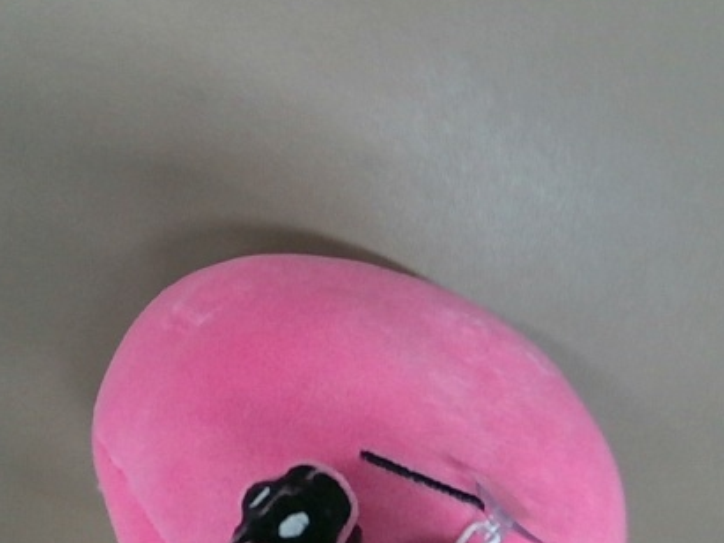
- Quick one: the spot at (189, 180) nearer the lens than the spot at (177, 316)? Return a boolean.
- False
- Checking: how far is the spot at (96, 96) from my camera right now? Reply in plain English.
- 26.7 cm or so.
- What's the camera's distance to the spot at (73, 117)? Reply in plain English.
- 26.8 cm, roughly.
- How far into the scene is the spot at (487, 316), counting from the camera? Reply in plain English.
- About 24.8 cm.
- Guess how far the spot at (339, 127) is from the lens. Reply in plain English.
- That's 27.2 cm.
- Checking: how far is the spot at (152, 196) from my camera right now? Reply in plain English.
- 27.4 cm from the camera.
